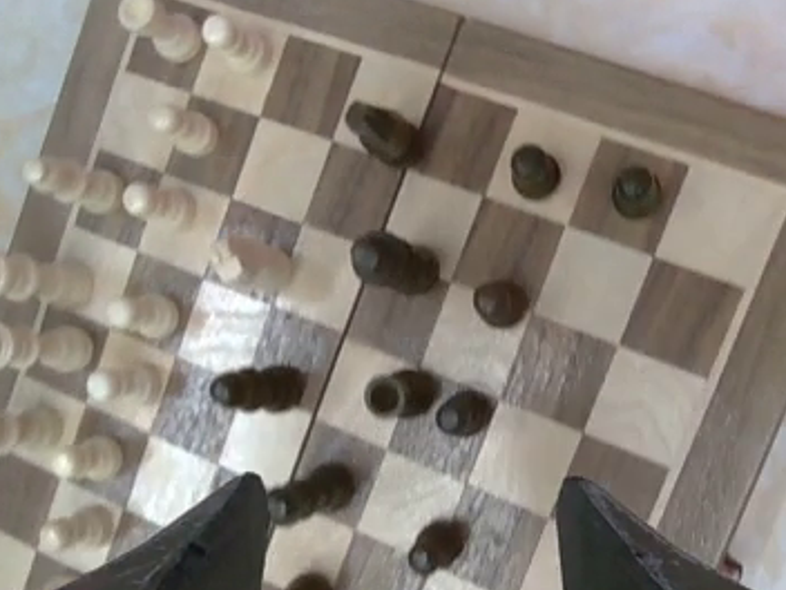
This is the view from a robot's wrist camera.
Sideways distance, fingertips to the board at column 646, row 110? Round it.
right by 0.07 m
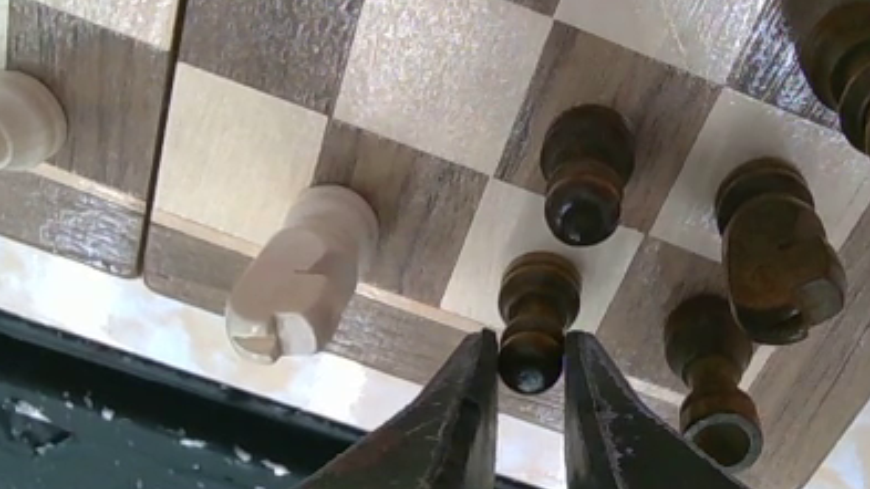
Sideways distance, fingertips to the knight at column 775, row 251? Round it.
right by 0.04 m
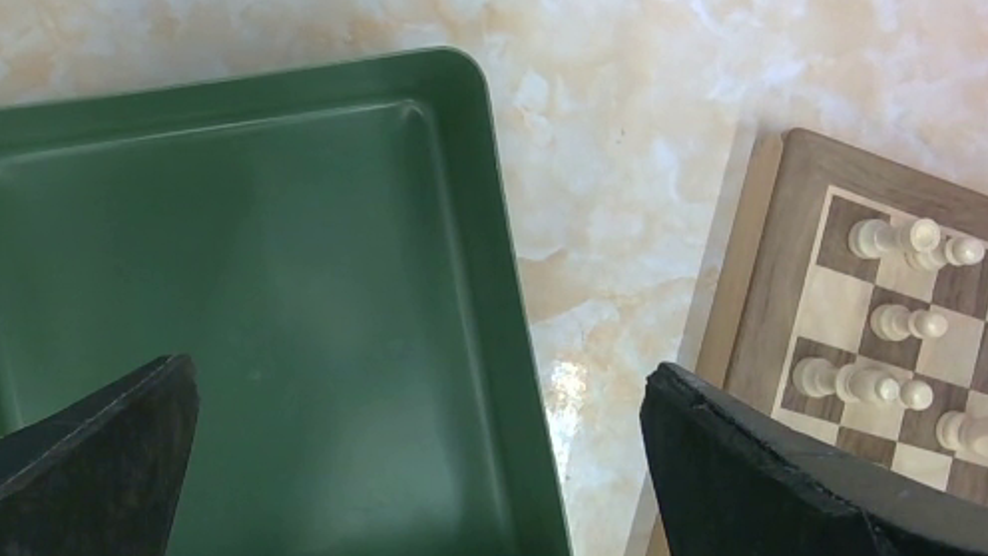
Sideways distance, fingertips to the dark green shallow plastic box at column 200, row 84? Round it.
left by 0.07 m
